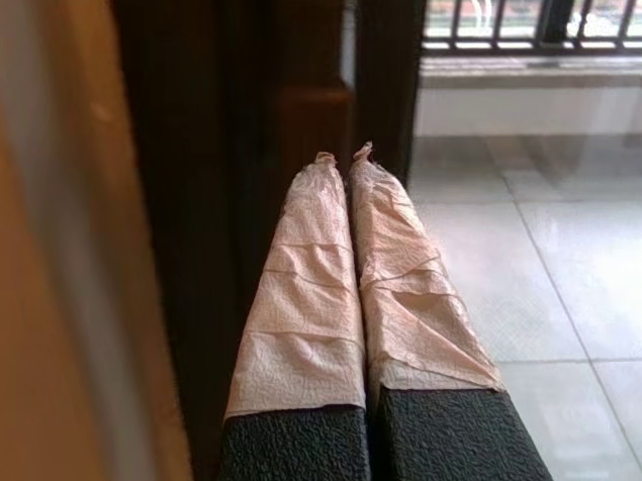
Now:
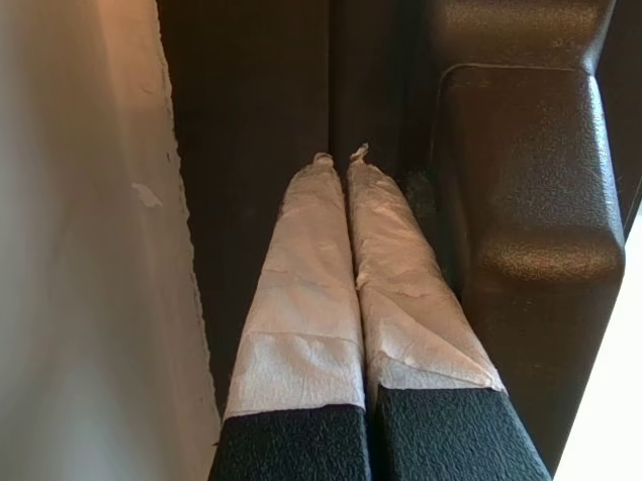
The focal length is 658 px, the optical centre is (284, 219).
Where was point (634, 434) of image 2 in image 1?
[591, 404]
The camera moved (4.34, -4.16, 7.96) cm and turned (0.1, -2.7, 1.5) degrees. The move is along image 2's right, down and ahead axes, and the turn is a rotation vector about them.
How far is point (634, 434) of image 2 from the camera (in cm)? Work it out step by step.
In image 1: (591, 404)
Lens distortion: small
Corrected for the turn = (591, 404) rotated by (-0.1, 2.7, -1.5) degrees = (635, 401)
Shift in y = 401 - 434 = -33 px
Pixels from centre = 401 - 219 = 182 px
Depth = (focal length × move down - pixels from centre × move ahead) / shift = (658 × (-4.16) - 182 × 7.96) / (-33) = (-2737.28 - 1448.72) / (-33) = -4186 / (-33) = 126.8 cm
